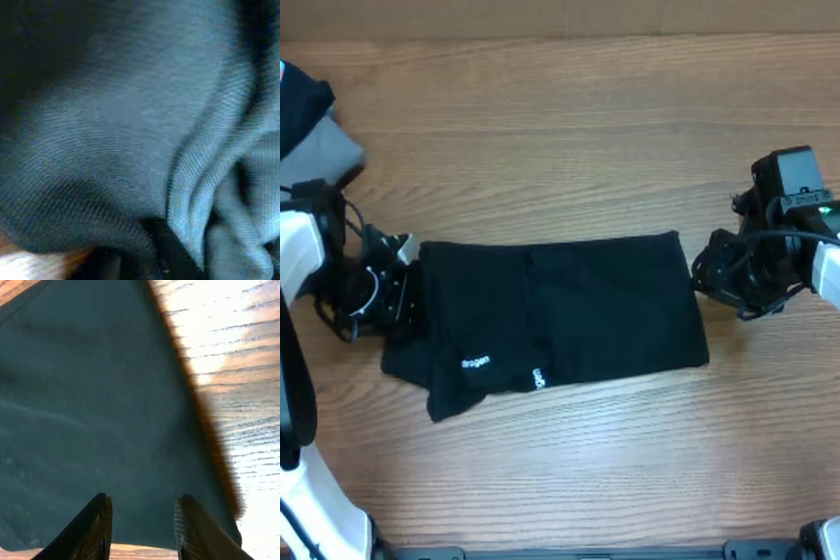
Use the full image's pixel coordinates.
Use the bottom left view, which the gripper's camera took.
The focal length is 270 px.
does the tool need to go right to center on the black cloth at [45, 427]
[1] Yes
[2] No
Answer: [2]
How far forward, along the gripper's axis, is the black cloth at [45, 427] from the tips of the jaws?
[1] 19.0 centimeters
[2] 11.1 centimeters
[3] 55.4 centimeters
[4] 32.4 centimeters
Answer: [2]
